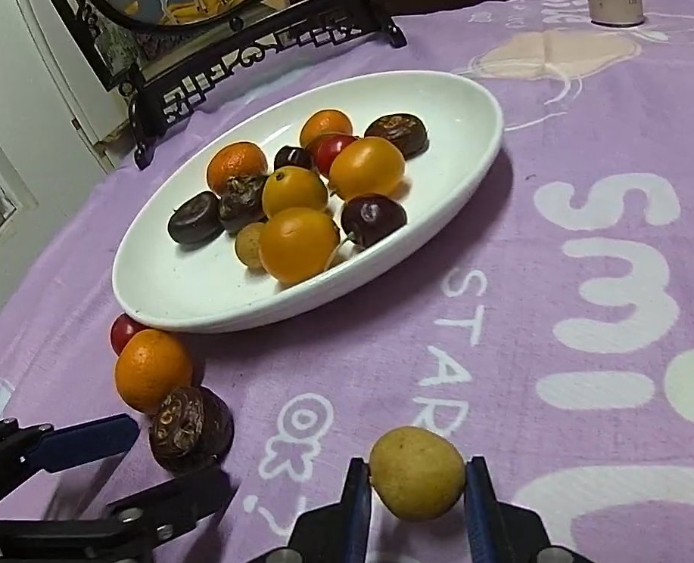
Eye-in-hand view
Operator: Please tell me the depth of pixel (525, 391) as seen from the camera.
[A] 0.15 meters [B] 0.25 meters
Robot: A
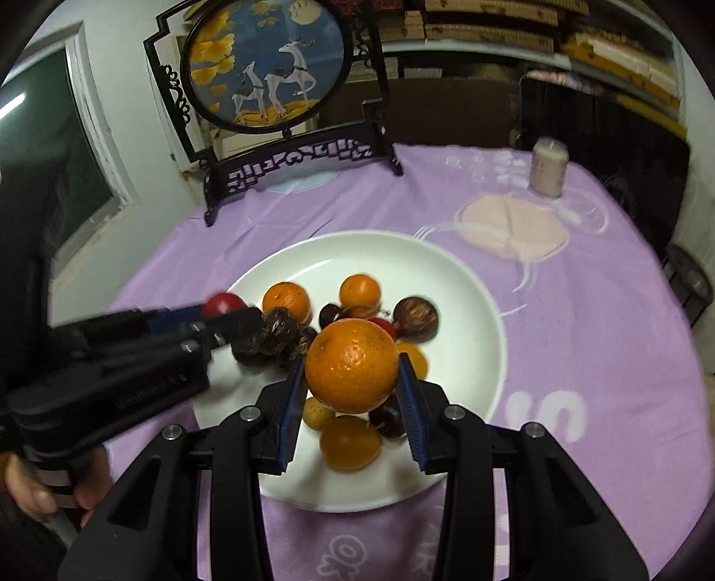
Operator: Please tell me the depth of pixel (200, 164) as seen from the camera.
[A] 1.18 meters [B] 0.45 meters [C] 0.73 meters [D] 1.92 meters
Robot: B
